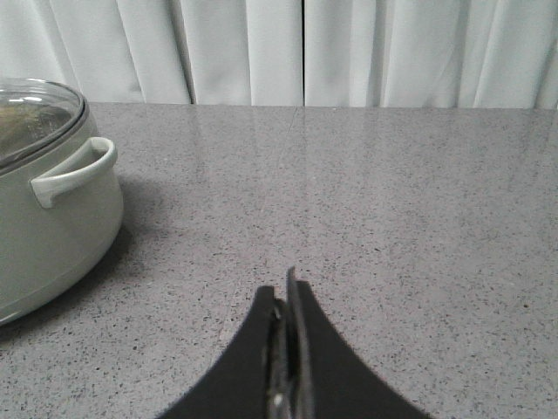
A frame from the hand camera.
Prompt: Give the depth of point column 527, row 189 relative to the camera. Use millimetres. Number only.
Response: 481

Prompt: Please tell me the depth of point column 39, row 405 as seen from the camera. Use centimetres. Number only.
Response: 29.3

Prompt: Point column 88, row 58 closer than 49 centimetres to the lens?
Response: Nope.

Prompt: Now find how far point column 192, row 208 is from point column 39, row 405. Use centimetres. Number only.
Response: 24.0

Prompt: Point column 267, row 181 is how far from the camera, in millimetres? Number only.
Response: 525

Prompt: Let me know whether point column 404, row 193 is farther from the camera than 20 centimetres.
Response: Yep.

